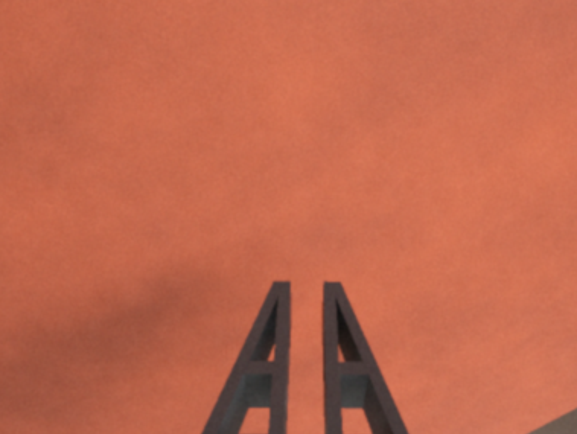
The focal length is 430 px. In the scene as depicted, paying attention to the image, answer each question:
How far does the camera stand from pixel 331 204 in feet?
0.47

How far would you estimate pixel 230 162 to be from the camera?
125mm

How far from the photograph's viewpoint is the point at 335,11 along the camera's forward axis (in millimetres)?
101

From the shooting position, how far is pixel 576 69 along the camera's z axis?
0.12 metres

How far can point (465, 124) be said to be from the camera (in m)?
0.13

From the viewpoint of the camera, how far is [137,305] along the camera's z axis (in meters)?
0.16

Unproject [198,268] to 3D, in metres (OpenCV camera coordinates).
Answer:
(-0.030, 0.017, 0.152)

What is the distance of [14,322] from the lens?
15.3 cm

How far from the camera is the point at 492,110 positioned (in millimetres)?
129

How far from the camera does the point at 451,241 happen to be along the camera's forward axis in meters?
0.17
